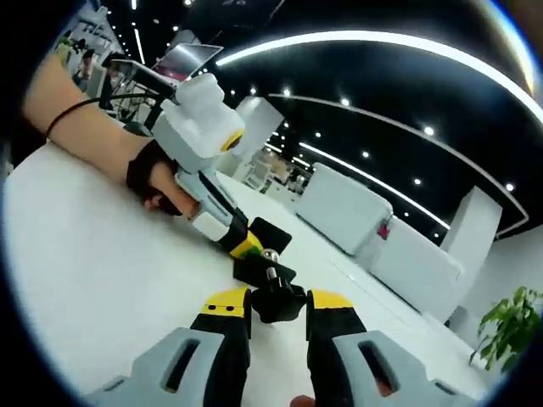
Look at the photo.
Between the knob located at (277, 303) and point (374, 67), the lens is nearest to the knob located at (277, 303).
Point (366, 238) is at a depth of 0.70 m.
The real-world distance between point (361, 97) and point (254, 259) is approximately 3.30 m.
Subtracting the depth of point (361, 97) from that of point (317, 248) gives -1.97 m.
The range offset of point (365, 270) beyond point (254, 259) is 0.45 m.
